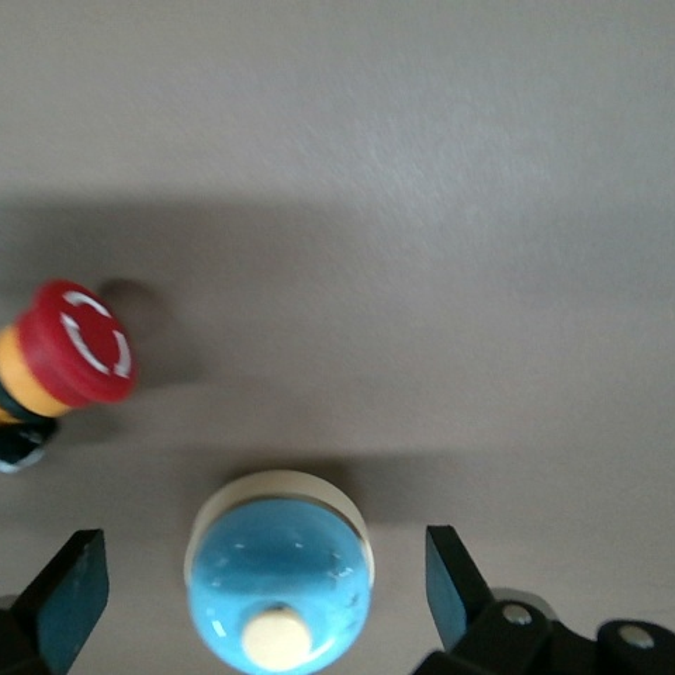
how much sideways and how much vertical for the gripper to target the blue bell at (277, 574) Right 0.4 centimeters / down 0.6 centimeters
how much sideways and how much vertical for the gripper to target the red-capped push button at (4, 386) Left 7.0 centimeters / up 4.9 centimeters
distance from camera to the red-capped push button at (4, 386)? 14.7 centimeters
